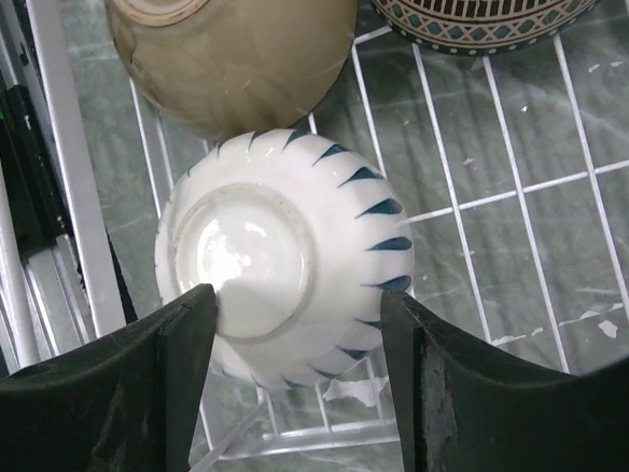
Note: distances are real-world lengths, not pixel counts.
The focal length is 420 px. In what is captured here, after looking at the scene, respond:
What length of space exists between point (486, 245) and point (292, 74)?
128 millimetres

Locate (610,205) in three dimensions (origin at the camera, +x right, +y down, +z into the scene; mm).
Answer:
(142, -15, 201)

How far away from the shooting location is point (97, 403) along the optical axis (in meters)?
0.062

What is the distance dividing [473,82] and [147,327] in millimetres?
197

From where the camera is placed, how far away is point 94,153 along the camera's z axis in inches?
11.29

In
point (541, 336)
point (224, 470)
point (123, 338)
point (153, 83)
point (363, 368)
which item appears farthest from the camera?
point (224, 470)

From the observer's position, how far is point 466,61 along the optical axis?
8.58 inches

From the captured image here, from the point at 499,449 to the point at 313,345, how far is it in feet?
0.300

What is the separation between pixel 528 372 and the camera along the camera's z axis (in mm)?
72

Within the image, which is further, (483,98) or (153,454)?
(483,98)

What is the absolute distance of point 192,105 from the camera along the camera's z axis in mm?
170

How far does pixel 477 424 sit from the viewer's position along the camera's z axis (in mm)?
67

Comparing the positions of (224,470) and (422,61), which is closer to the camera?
(422,61)

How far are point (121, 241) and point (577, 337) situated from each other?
0.274 m

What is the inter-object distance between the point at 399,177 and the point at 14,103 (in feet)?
0.902

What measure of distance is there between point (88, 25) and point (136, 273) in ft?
0.561

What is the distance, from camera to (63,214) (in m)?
0.294

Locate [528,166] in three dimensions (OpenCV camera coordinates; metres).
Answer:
(0.107, -0.035, 0.211)

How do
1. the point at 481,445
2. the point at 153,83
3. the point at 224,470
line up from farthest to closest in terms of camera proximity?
the point at 224,470 → the point at 153,83 → the point at 481,445

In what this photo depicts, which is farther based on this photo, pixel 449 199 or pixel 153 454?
pixel 449 199

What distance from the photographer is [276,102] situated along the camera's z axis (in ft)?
0.580

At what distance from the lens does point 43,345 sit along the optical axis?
11.65 inches

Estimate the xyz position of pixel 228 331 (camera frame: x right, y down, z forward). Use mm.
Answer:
(-30, 34, 150)
